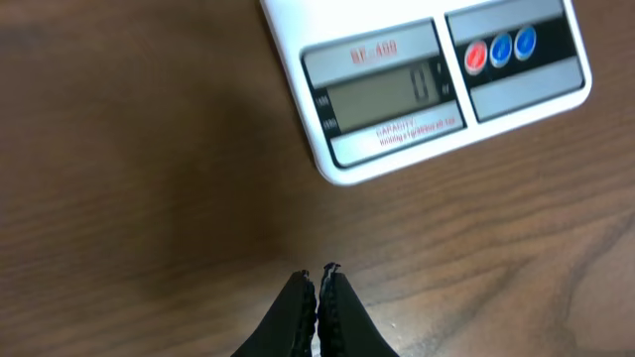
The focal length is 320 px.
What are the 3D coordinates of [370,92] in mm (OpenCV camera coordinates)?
(23, -39, 146)

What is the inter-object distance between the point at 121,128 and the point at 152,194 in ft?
0.111

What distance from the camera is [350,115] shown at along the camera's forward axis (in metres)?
0.144

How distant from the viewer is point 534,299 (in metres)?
0.161

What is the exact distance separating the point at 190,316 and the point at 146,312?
0.018 m

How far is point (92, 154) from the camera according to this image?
0.467ft

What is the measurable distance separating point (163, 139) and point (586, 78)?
214 mm

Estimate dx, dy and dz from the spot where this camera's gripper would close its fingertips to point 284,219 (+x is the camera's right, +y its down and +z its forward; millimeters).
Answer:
(-16, -15, 55)

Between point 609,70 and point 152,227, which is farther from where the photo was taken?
point 609,70

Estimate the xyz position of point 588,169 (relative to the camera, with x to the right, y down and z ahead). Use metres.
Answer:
(0.148, -0.005, 0.176)

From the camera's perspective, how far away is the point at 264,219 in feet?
0.487

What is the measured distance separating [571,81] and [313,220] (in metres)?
0.150

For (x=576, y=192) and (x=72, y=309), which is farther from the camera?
(x=576, y=192)

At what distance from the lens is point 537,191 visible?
169 millimetres

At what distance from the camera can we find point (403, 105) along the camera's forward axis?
0.148 meters

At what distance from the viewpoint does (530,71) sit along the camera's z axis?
160 mm

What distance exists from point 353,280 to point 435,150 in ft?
0.236

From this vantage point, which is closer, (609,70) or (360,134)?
(360,134)

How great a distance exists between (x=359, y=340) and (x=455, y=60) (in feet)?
0.459

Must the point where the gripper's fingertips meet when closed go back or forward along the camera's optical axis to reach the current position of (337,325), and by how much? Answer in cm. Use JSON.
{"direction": "back", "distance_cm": 2.5}

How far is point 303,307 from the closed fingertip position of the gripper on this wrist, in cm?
1.8

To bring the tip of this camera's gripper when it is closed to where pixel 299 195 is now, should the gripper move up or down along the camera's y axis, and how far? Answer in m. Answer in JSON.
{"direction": "up", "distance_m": 0.026}

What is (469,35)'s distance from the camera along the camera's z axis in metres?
0.155

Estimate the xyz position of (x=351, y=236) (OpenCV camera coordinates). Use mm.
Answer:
(15, 27, 153)

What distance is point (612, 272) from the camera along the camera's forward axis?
16.9 cm
